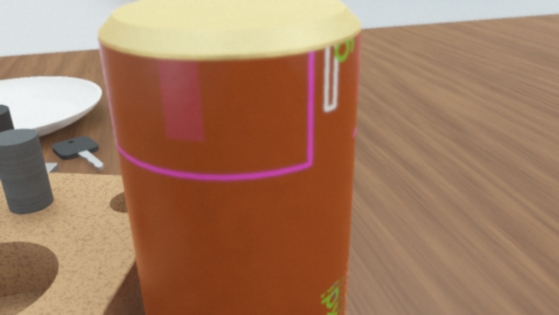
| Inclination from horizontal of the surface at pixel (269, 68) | 90 deg |
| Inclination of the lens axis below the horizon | 26 deg |
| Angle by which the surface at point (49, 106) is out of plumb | 90 deg |
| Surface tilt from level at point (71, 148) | 0 deg |
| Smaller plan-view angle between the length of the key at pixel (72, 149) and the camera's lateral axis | 49 deg |
